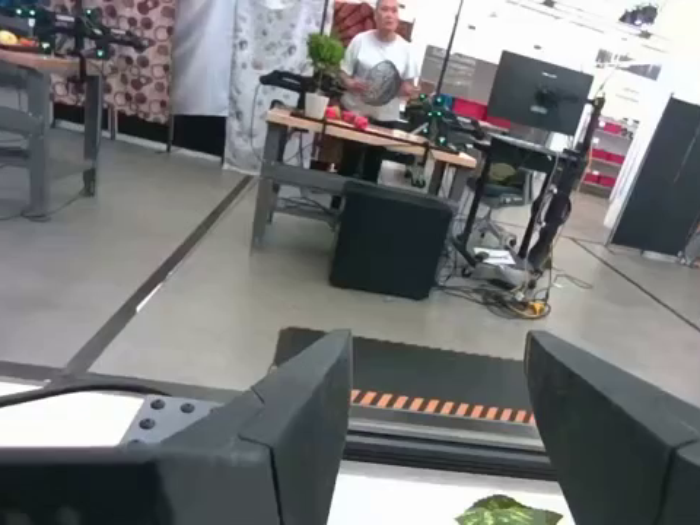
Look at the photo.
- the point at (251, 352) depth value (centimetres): 190
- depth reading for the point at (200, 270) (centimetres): 248
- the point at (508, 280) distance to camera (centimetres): 309
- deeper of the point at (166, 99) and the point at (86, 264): point at (166, 99)
